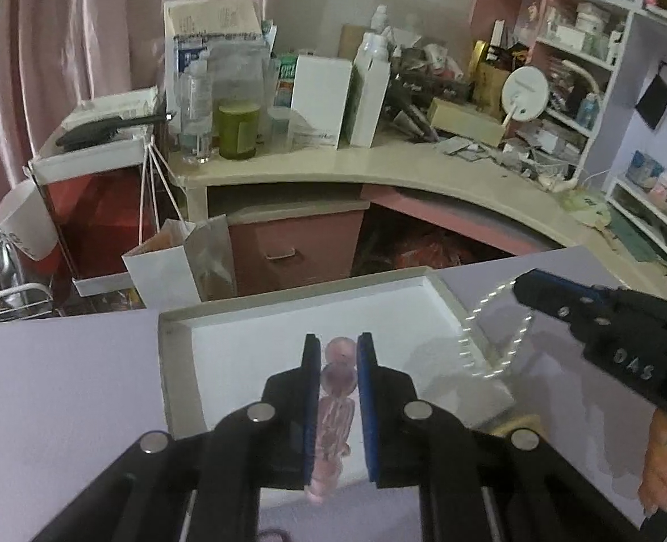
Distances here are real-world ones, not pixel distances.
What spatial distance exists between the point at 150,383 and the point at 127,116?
0.503 m

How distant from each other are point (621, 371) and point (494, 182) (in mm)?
723

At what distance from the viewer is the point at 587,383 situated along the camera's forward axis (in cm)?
32.2

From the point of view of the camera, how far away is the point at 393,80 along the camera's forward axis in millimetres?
821

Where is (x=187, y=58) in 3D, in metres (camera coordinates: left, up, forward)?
(0.277, 0.397, 0.527)

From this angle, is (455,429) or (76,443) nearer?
(455,429)

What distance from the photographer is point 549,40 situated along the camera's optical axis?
2.223 ft

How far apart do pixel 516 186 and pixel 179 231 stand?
2.426ft

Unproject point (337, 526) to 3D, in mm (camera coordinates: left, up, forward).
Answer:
(-2, -187, 204)

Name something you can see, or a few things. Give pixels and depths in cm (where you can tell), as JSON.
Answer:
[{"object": "cluttered desk", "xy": [397, 161], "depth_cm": 71.1}, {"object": "pink bead bracelet", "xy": [335, 423]}, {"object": "white open box", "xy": [284, 331], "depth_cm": 33.0}, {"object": "paper bag", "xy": [181, 264], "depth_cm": 52.5}]

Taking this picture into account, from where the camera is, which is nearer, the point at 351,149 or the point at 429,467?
the point at 429,467

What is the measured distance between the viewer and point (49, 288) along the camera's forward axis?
524 millimetres

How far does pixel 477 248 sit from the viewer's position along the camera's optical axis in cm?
101.3

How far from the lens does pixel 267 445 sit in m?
0.070

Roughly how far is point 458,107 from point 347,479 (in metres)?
0.907

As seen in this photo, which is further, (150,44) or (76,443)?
(150,44)

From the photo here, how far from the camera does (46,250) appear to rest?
42.2 cm

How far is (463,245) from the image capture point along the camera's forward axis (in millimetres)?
999
